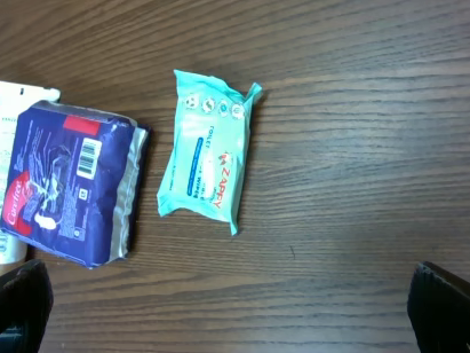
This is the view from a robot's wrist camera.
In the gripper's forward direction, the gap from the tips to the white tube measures 219 millimeters.
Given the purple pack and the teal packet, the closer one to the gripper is the teal packet.
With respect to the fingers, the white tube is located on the left.
